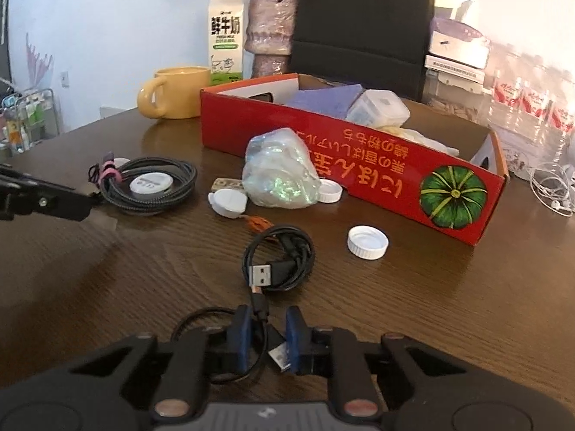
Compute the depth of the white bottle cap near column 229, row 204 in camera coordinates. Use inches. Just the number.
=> 9.9
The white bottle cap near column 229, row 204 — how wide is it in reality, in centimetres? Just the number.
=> 3.1
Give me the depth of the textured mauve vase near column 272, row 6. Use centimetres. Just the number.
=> 52.1
